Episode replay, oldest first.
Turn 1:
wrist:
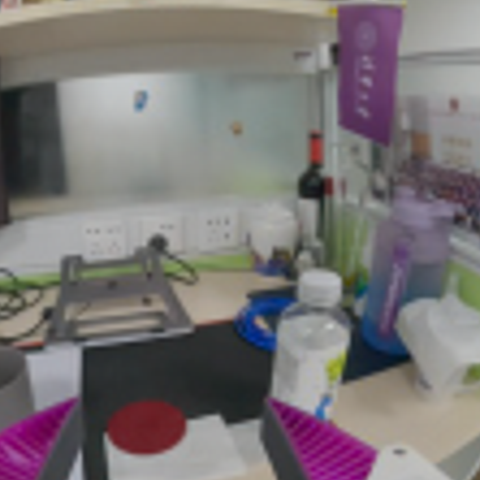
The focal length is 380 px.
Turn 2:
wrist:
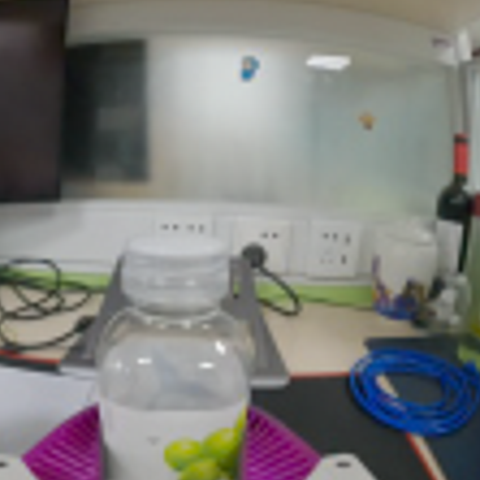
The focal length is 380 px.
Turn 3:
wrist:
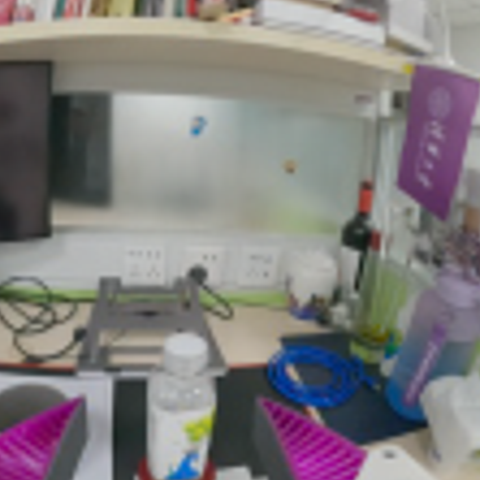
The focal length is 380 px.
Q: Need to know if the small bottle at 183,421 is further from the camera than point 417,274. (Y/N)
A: N
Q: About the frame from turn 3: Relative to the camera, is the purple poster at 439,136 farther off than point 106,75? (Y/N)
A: N
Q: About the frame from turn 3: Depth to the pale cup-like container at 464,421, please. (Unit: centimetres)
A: 33.6 centimeters
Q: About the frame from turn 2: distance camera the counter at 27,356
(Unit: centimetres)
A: 34.9 centimeters
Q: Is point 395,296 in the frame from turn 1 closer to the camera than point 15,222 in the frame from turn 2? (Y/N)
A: Y
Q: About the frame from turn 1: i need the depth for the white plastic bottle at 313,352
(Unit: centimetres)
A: 31.3 centimeters
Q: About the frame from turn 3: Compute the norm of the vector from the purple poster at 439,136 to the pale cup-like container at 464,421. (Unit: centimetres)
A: 36.0 centimeters
